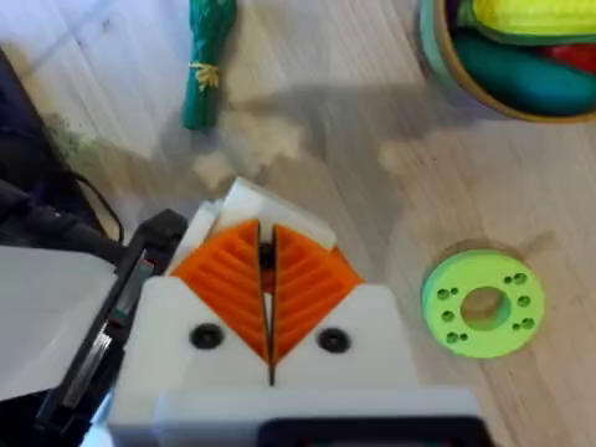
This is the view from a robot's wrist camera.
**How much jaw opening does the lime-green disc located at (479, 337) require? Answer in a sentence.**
The real width of the lime-green disc located at (479, 337) is roughly 0.090 metres.

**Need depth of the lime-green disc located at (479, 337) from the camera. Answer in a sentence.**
In camera coordinates, the lime-green disc located at (479, 337) has a depth of 0.359 metres.

